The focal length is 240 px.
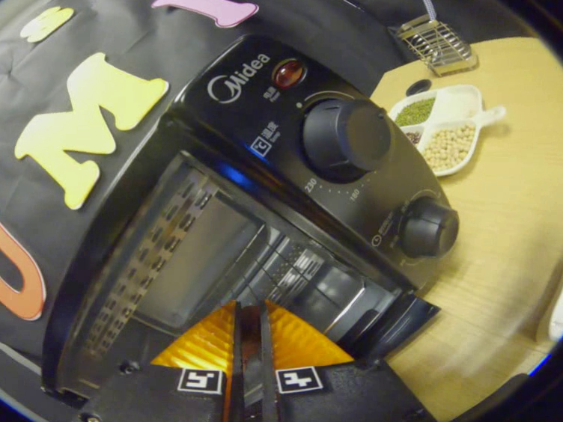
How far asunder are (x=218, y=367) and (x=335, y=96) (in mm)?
130

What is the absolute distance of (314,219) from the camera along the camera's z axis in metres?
0.096

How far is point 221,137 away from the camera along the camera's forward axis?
75mm

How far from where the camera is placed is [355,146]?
7.8 cm

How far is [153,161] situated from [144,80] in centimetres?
50.8

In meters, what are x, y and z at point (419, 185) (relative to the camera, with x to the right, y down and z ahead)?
(0.074, -0.015, 0.113)

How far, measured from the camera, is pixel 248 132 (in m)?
0.078

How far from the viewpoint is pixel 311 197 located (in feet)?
0.295

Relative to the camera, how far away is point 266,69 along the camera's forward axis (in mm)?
76

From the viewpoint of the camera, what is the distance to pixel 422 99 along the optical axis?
0.880 ft

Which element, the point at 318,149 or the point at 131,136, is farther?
the point at 131,136

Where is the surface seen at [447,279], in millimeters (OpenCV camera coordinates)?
(125, 57, 139)

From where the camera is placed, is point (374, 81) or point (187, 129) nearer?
point (187, 129)

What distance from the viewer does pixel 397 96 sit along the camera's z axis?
0.369 meters

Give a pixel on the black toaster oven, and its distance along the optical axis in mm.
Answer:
(245, 182), 87 mm

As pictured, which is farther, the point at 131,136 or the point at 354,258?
the point at 131,136

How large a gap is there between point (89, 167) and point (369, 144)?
1.700 ft

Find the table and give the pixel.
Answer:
(514,235)

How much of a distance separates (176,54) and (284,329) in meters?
0.618
